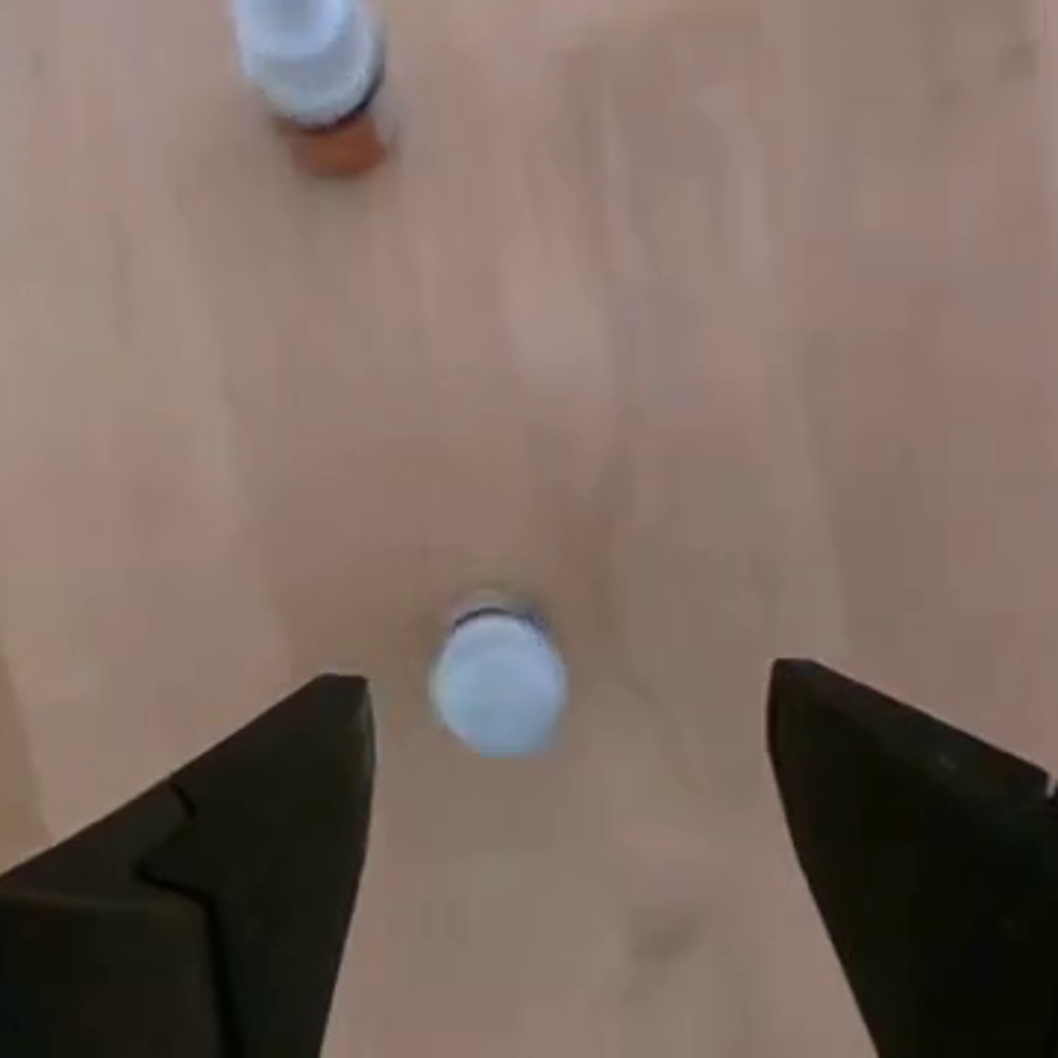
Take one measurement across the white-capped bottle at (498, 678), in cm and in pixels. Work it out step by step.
Real span ≈ 1.8 cm
Endpoints: (435, 653), (563, 704)
Apparent span = √((563 − 435)² + (704 − 653)²) = 138 px
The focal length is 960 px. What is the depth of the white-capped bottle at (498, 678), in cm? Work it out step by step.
Distance from the camera = focal length × real span / apparent span = 960 × 1.8 / 138 = 12.5 cm
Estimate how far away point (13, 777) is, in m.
0.158
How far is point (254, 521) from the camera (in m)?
0.155
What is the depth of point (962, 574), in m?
0.158
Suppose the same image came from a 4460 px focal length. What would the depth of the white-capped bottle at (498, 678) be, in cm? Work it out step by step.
Distance from the camera = focal length × real span / apparent span = 4460 × 1.8 / 138 = 58.2 cm
